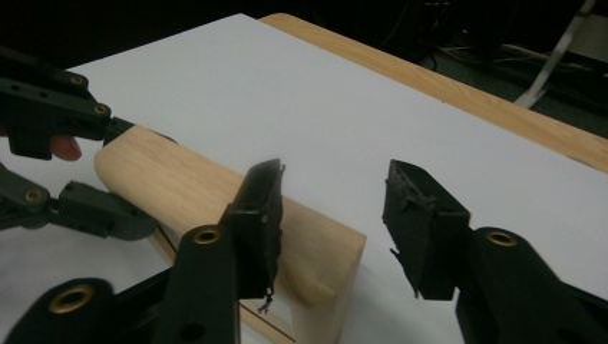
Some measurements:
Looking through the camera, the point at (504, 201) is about 27.2 cm away.
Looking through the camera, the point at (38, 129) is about 16.0 cm away.
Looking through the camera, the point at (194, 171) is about 13.0 cm away.
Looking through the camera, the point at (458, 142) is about 32.5 cm away.
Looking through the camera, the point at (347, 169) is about 29.8 cm away.
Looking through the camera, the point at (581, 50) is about 129.9 cm away.
